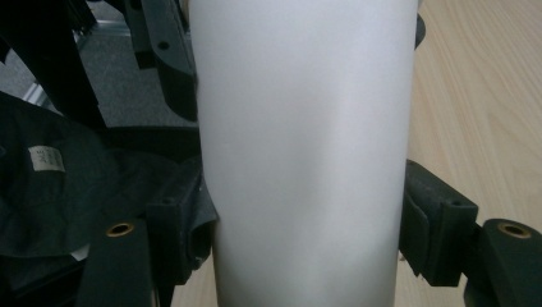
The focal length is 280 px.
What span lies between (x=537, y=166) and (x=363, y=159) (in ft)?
0.790

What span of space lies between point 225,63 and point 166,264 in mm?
49

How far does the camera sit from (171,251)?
6.5 cm

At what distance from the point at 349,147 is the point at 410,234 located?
1.36 inches

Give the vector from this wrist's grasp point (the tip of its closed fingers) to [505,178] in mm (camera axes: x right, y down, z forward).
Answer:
(169, 10, 96)

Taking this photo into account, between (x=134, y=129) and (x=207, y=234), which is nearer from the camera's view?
(x=207, y=234)

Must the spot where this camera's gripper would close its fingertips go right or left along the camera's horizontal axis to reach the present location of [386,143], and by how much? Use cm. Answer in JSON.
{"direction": "right", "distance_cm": 1.8}

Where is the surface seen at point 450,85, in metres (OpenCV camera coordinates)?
(0.169, -0.065, 0.258)

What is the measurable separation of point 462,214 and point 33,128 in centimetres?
40.3

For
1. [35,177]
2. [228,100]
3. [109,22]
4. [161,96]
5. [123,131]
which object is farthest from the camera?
[109,22]

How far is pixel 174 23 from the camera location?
0.079 m

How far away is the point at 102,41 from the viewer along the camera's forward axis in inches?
46.69

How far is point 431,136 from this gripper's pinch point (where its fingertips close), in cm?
17.0

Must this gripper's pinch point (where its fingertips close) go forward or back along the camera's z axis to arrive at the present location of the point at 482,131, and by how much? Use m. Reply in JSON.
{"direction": "forward", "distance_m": 0.119}

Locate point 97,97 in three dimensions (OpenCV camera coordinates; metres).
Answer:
(-0.639, -0.210, 1.024)

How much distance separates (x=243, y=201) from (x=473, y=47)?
0.333 metres

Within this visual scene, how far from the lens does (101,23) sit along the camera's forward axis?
123.1 centimetres

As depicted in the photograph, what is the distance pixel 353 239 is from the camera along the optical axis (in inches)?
2.61

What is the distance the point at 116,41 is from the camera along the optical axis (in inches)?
46.81

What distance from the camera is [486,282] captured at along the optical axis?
0.197ft

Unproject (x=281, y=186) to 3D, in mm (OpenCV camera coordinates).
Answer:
(3, 7, 63)

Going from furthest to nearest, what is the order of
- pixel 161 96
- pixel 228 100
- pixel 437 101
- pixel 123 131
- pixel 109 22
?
1. pixel 109 22
2. pixel 161 96
3. pixel 123 131
4. pixel 437 101
5. pixel 228 100

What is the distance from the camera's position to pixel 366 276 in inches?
2.73

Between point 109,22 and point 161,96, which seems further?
point 109,22

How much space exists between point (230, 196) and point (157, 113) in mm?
1022

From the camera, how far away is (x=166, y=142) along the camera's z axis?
40.0cm

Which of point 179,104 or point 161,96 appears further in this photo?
point 161,96
